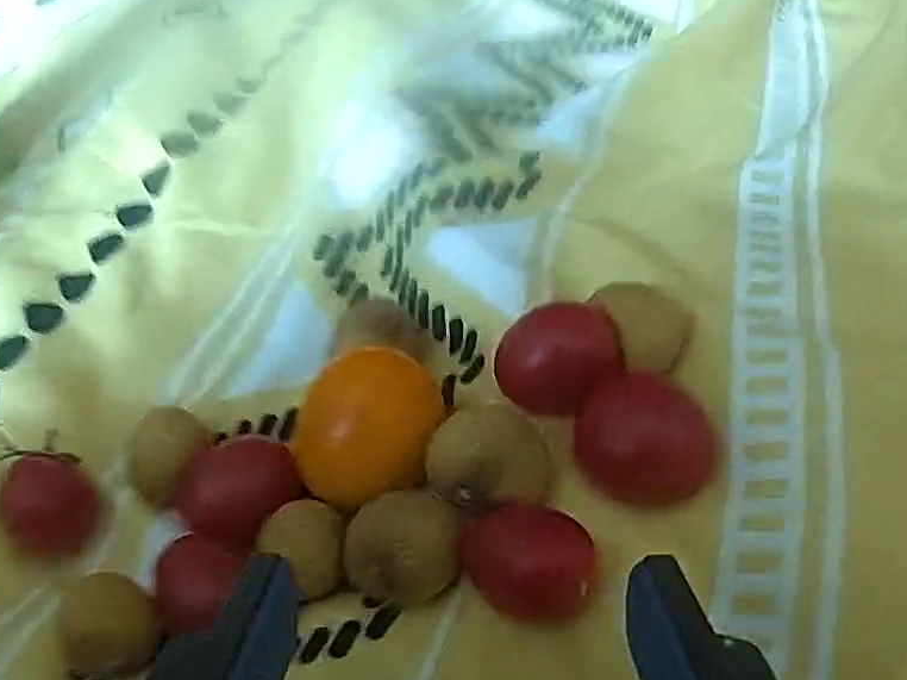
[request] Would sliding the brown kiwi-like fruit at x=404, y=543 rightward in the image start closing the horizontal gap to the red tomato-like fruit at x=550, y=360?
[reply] Yes.
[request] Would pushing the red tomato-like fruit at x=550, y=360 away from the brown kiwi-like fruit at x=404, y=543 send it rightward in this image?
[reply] Yes.
